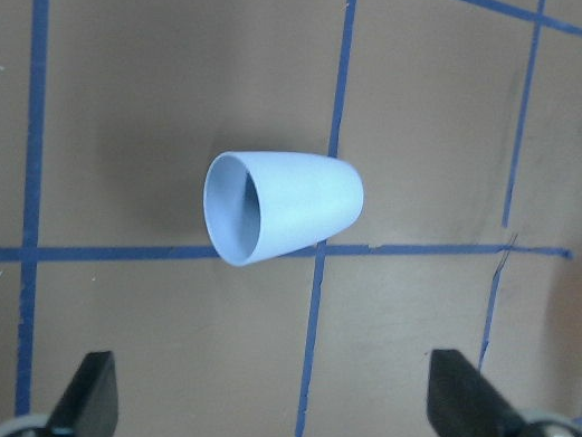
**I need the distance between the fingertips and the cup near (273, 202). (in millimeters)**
About 188 mm straight-line.

